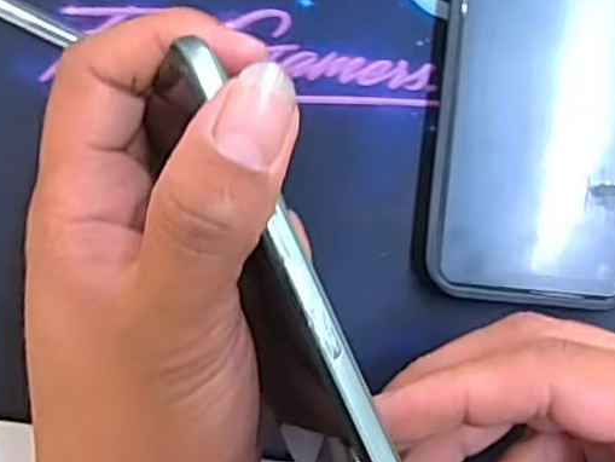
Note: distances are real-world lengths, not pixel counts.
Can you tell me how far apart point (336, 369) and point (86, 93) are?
94 millimetres

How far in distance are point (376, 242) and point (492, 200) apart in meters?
0.046

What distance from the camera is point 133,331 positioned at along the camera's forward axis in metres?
0.181

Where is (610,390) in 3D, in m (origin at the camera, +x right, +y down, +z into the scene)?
(0.074, 0.039, 0.177)

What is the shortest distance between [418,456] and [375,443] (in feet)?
0.158

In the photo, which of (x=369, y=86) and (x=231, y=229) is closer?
(x=231, y=229)

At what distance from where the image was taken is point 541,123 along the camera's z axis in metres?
0.263

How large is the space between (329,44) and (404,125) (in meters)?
0.041

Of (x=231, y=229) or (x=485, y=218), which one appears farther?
(x=485, y=218)

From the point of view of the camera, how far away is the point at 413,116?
10.86 inches

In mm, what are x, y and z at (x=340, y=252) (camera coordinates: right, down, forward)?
(13, 7, 279)

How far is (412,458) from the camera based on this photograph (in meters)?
0.221

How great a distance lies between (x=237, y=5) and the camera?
278 mm

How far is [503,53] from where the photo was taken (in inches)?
10.32

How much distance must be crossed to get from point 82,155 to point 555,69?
0.527 ft

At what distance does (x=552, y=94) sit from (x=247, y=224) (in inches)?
5.74

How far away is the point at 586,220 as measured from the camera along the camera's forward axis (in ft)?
0.863

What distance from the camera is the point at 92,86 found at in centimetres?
20.3

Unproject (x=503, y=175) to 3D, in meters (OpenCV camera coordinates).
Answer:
(0.072, -0.020, 0.267)

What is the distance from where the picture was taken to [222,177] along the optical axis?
164 mm
